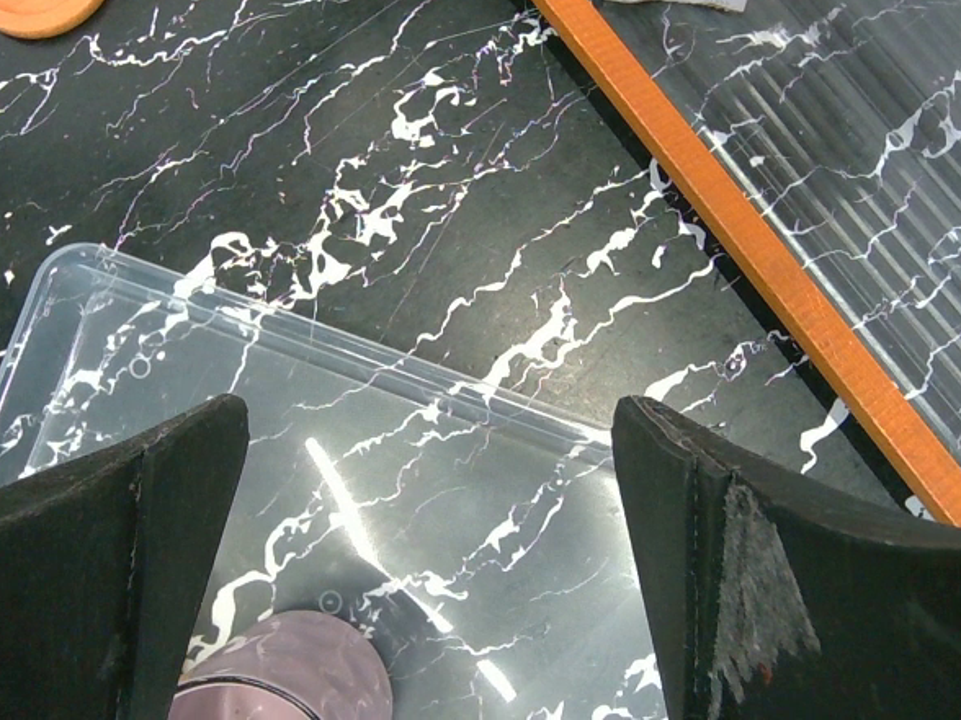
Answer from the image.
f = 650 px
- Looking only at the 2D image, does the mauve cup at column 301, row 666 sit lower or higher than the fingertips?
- Lower.
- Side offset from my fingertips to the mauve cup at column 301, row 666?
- 0.052 metres to the left.
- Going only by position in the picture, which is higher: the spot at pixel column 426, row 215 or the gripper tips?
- The spot at pixel column 426, row 215.
